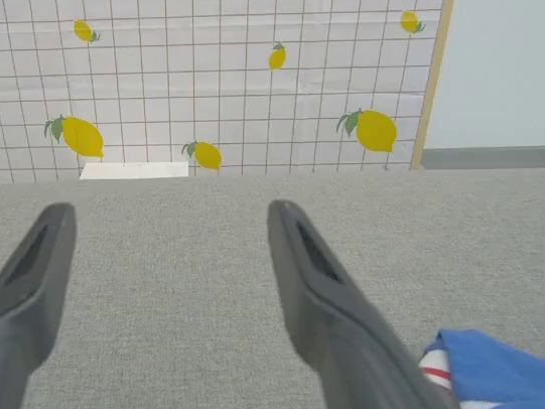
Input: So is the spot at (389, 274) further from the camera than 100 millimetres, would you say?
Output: yes
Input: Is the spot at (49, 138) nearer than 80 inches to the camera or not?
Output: yes
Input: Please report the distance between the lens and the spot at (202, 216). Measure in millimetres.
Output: Approximately 401 millimetres.
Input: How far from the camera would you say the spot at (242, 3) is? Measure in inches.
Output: Roughly 32.0 inches from the viewpoint.
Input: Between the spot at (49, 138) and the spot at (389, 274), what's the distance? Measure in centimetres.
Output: It comes to 73.3 centimetres.
